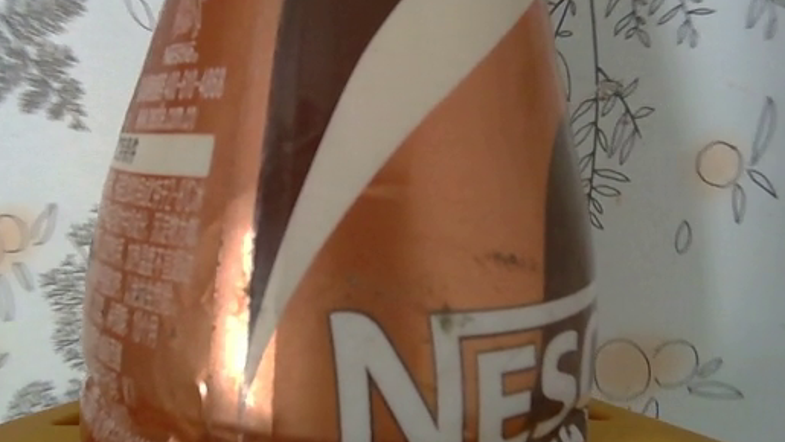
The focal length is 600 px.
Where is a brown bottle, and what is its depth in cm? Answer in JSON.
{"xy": [342, 282], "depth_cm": 5.4}
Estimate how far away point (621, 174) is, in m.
0.110
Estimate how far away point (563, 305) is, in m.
0.059
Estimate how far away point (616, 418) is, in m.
0.078
